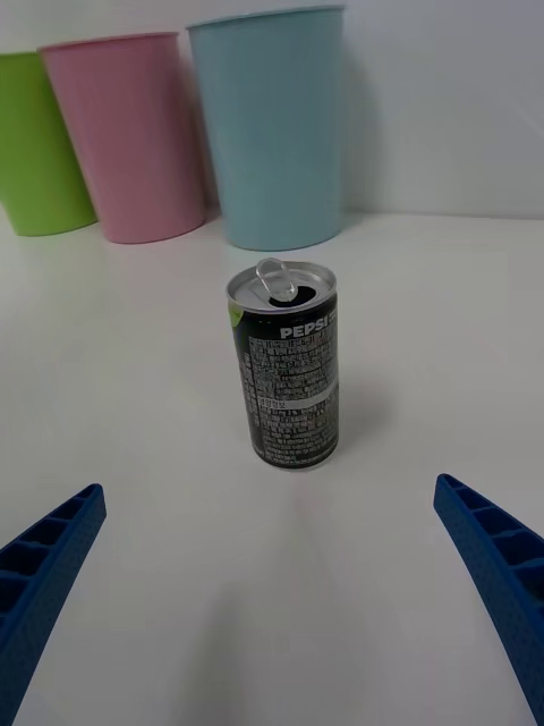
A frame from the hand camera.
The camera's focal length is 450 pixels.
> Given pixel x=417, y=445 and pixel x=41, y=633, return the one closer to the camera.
pixel x=41, y=633
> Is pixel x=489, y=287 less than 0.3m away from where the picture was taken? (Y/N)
N
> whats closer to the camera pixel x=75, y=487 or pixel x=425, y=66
pixel x=75, y=487
